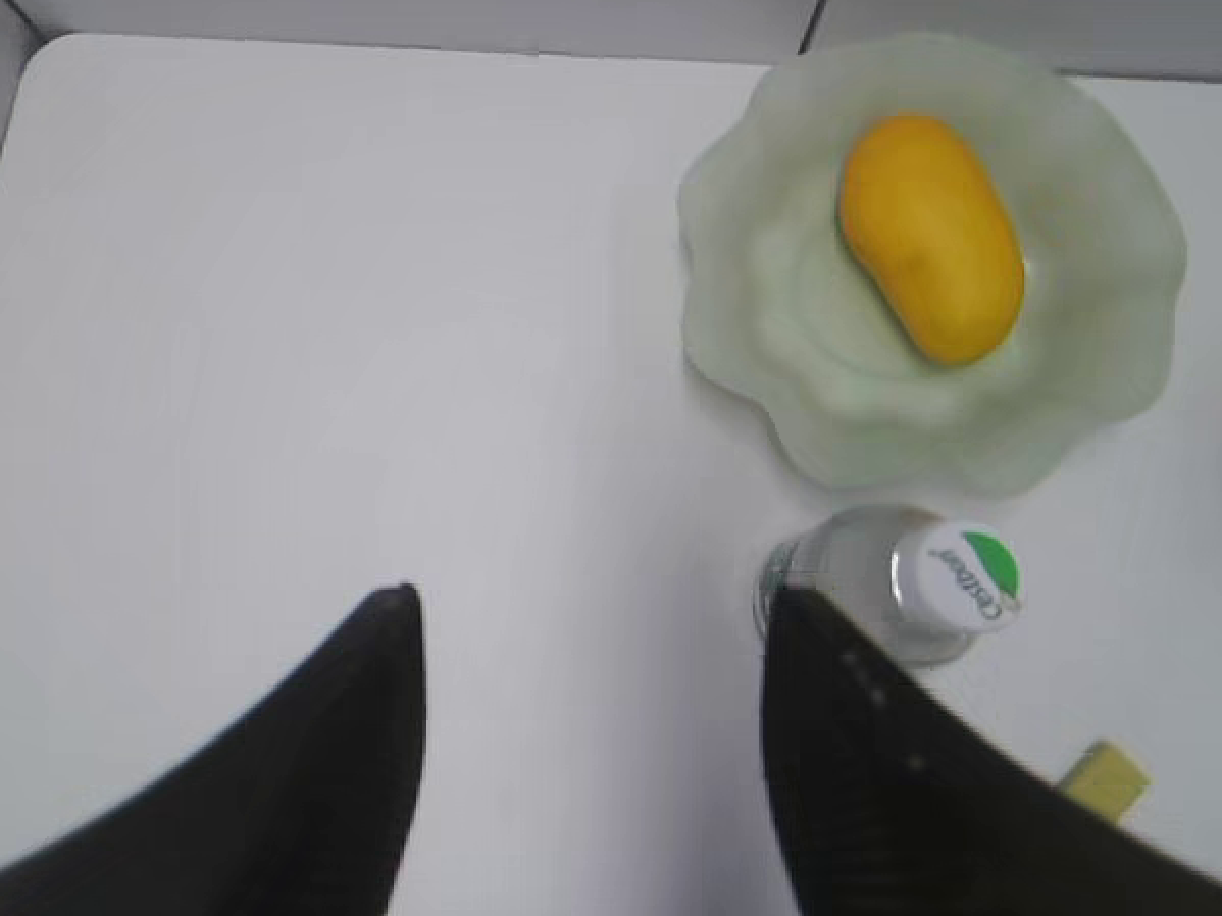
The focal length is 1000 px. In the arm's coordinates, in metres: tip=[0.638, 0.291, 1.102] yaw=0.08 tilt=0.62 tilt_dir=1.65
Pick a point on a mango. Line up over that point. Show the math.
Mango: at (929, 233)
Going straight down, the gripper lands at: (578, 650)
Error right in the image ≈ 0.149 m
Error up in the image ≈ 0.175 m
Image right, in the arm's axes = (cos(yaw), sin(yaw)) = (cos(0.08), sin(0.08)) = (0.997, 0.080)
Image up, in the arm's axes = (-sin(yaw), cos(yaw)) = (-0.080, 0.997)
Move = error right × image right + error up × image up = 0.149 × (0.997, 0.080) + 0.175 × (-0.080, 0.997) = (0.135, 0.186) m
Target = tip + move = (0.638, 0.291) + (0.135, 0.186) = (0.773, 0.477) m
Distance to move = √(0.135² + 0.186²) = 0.230 m
Lined up before the move (within 0.02 m)? 0.230 ≥ 0.02, so no
